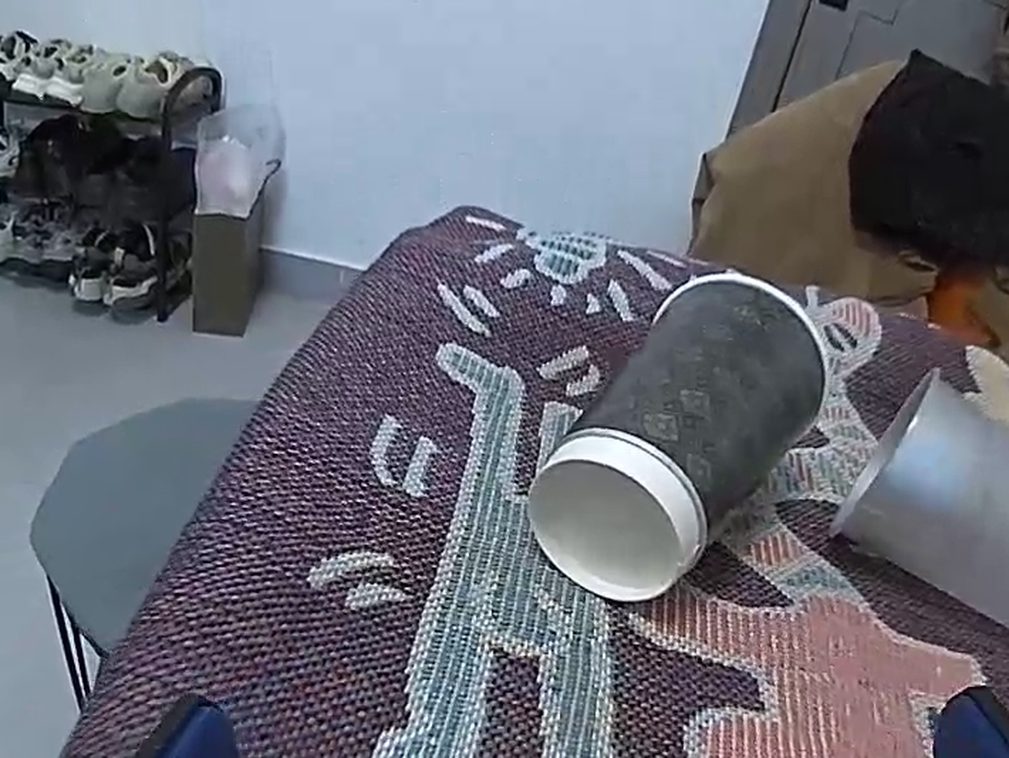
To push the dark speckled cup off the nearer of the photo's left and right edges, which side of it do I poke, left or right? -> left
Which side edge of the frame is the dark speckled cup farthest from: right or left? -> left
